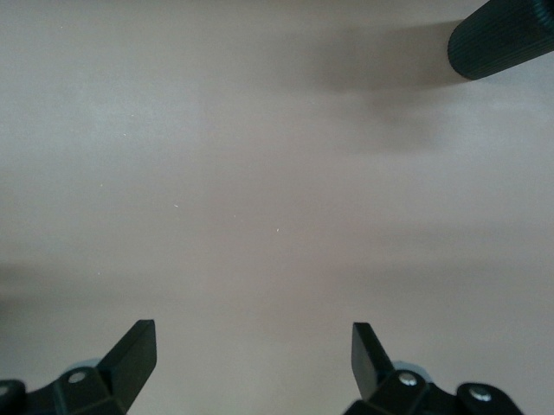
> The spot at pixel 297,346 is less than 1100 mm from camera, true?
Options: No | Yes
Yes
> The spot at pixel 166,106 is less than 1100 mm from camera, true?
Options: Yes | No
Yes
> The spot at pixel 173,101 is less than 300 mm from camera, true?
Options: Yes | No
No
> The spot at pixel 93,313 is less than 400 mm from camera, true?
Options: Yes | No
No
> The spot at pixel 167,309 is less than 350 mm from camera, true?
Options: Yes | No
No
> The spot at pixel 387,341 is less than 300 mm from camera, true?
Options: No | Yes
No
